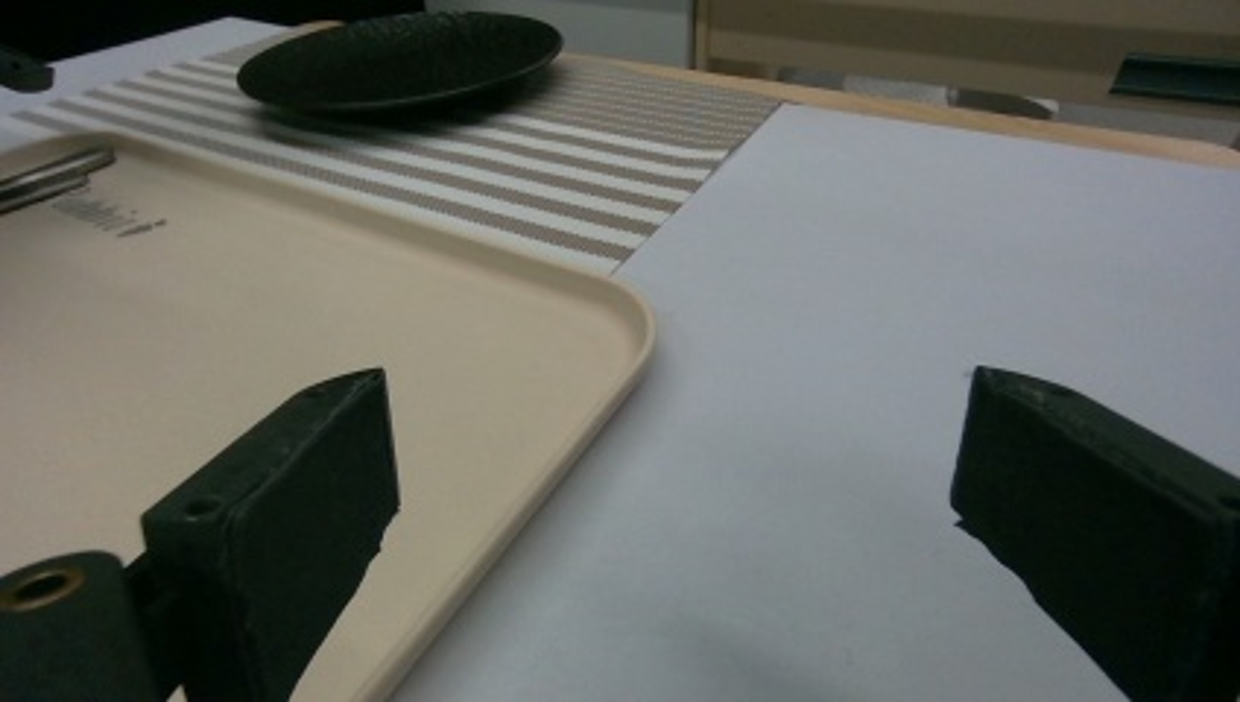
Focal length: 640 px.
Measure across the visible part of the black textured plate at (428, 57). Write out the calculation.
Physical size ≈ 20.0 cm
Edge pixels: (237, 79), (560, 43)
Size in the image = √((560 − 237)² + (79 − 43)²) = 325 px
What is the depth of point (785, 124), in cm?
35.7
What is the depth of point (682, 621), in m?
0.142
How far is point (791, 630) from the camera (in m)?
0.140
